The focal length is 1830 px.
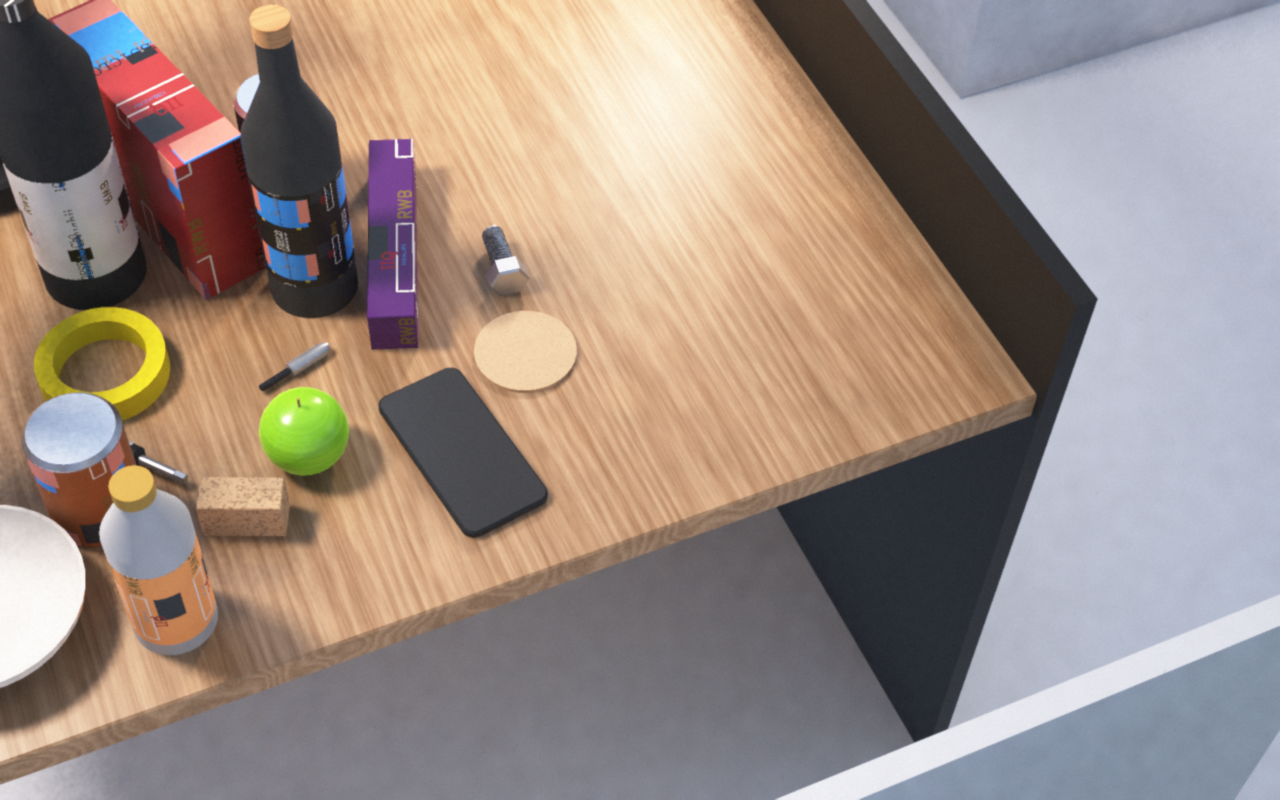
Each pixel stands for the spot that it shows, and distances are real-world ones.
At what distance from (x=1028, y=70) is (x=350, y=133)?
4.460ft

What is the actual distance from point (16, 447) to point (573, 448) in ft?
1.48

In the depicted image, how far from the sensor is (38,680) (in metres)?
1.36

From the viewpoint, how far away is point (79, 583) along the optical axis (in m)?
1.37

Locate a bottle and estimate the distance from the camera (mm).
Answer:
(296, 179), 1445 mm

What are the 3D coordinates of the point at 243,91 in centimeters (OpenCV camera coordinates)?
(-34.0, -26.5, 157.2)

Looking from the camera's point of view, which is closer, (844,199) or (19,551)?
(19,551)

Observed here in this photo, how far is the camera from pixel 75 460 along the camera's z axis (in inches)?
52.95

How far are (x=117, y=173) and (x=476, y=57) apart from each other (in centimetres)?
41.9

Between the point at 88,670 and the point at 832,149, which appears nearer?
the point at 88,670

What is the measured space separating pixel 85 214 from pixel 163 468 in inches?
8.64

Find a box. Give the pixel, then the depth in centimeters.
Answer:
(392, 245), 157.4 centimeters

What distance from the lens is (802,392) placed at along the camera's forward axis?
1.54 metres

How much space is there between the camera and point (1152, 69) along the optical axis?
9.132ft

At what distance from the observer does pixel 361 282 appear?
1605 mm

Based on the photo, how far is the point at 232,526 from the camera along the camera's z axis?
4.685 ft

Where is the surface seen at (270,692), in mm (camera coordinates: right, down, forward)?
(-422, 334, 2091)

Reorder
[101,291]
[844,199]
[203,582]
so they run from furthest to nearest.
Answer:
[844,199], [101,291], [203,582]

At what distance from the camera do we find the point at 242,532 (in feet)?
4.71
